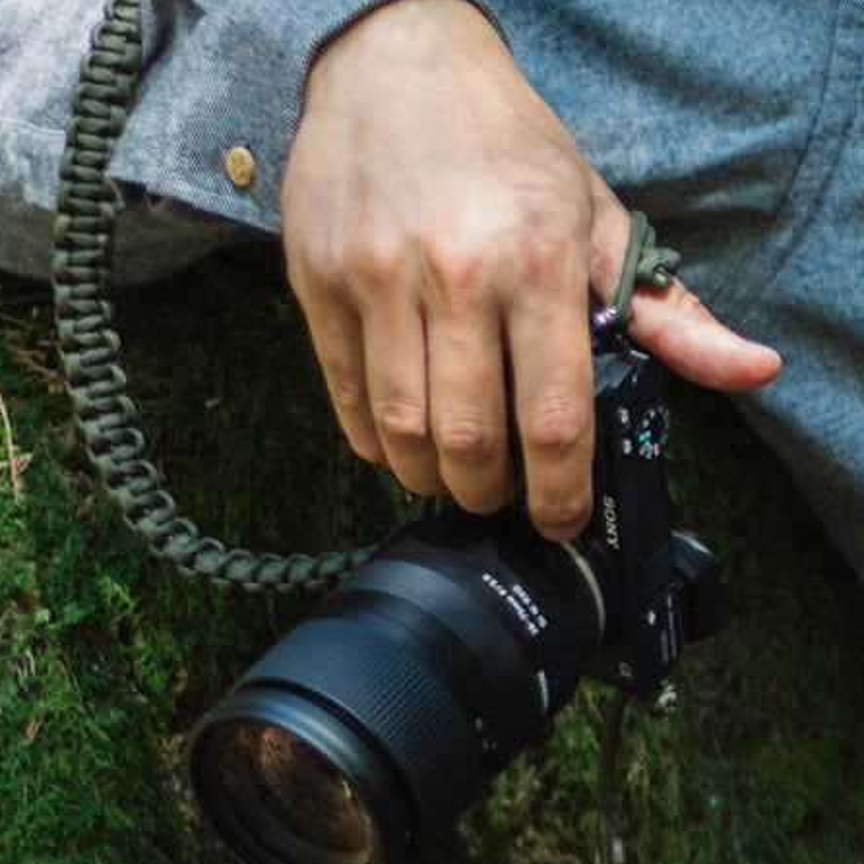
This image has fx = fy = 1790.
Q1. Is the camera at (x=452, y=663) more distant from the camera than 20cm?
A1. yes

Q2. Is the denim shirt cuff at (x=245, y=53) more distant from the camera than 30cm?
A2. yes

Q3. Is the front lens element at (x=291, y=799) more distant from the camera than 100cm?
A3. no

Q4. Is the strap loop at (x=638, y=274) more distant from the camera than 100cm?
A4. no

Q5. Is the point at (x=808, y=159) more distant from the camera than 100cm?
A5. no

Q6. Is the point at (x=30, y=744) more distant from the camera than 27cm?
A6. yes

